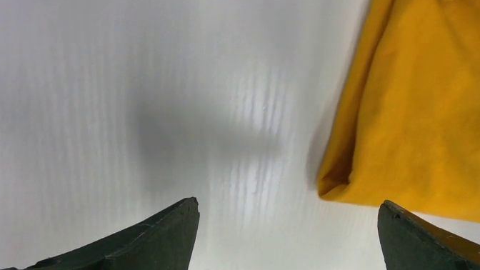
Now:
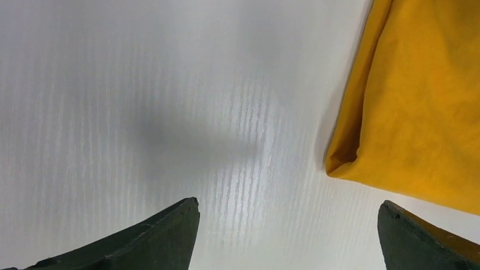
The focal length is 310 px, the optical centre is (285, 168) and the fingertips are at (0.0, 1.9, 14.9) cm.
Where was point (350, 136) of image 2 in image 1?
[344, 156]
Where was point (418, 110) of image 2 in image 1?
[421, 123]
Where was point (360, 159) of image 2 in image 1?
[353, 185]
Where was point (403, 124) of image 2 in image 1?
[403, 141]
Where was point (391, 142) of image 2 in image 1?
[388, 162]
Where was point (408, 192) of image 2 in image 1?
[411, 208]
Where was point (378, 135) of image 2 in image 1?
[373, 158]
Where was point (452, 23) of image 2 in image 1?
[463, 27]
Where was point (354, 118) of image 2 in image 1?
[347, 141]
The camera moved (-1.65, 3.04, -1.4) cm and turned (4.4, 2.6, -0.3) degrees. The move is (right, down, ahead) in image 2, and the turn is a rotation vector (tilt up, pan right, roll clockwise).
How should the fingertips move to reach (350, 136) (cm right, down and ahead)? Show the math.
Same point in image 1: (344, 156)
Lens distortion: small
Corrected for the turn = (344, 156) rotated by (-4.4, -2.6, 0.3) degrees = (330, 180)
Disparity in y = 180 - 136 = 44 px
Pixels from centre = 180 - 168 = 12 px
Depth = (focal length * move down - pixels from centre * move ahead) / disparity = (310 * 3.04 - 12 * (-1.4)) / 44 = (942.4 - (-16.8)) / 44 = 959.2 / 44 = 21.8 cm
Right of the camera = (x - centre x) * depth / focal length = (350 - 285) * 21.8 / 310 = 4.6 cm
Down from the camera = (y - centre y) * depth / focal length = (136 - 168) * 21.8 / 310 = -2.3 cm
From the fingertips = (right, down, depth) - fingertips = (4.6, -2.3, 21.8) - (0.0, 1.9, 14.9) = (4.6, -4.2, 6.9) cm
Would closing now pinch that exact spot? no
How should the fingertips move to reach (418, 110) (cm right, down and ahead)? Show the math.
Same point in image 1: (421, 123)
Lens distortion: small
Corrected for the turn = (421, 123) rotated by (-4.4, -2.6, 0.3) degrees = (404, 148)
Disparity in y = 148 - 110 = 38 px
Pixels from centre = 148 - 168 = -20 px
Depth = (focal length * move down - pixels from centre * move ahead) / disparity = (310 * 3.04 - (-20) * (-1.4)) / 38 = (942.4 - 28) / 38 = 914.4 / 38 = 24.1 cm
Right of the camera: about 10.5 cm
Down from the camera: about -4.6 cm
From the fingertips = (right, down, depth) - fingertips = (10.5, -4.6, 24.1) - (0.0, 1.9, 14.9) = (10.5, -6.5, 9.2) cm
Would closing now pinch that exact spot? no
